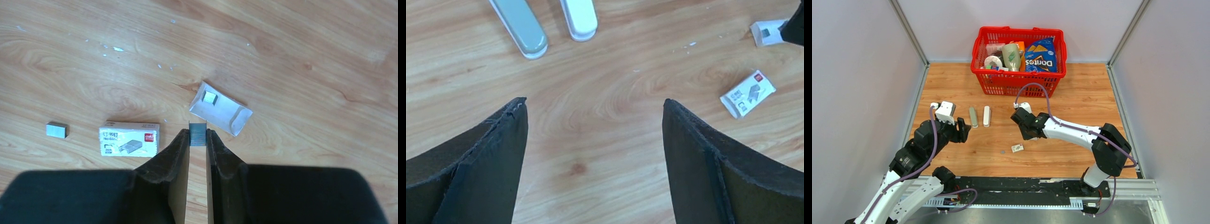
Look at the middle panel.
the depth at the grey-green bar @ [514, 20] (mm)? approx. 365 mm
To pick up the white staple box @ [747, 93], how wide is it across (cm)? approx. 3.1 cm
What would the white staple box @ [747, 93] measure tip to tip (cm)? approx. 5.8 cm
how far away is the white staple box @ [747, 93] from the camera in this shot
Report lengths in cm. approx. 39.9 cm
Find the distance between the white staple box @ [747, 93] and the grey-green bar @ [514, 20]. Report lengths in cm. approx. 26.8 cm
